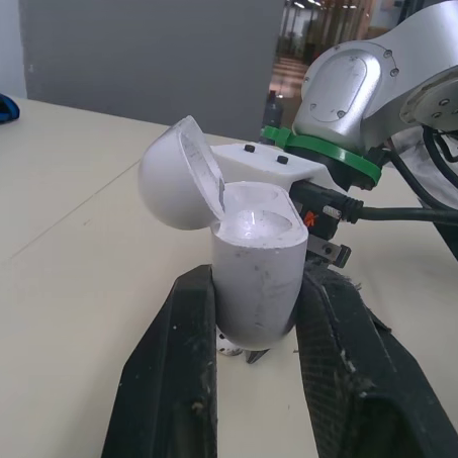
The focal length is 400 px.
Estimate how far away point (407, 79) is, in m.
0.22
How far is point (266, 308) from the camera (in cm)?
8.1
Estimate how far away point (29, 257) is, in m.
0.31
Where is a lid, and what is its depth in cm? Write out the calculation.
Location: (180, 177)
Endpoints: (159, 138), (203, 227)
Size in pixels = sqrt((203 - 159)^2 + (227 - 138)^2) = 99 px
True size ≈ 2.2 cm
Depth = focal length * true size / size in pixels = 400 * 2.2 / 99 = 8.9 cm
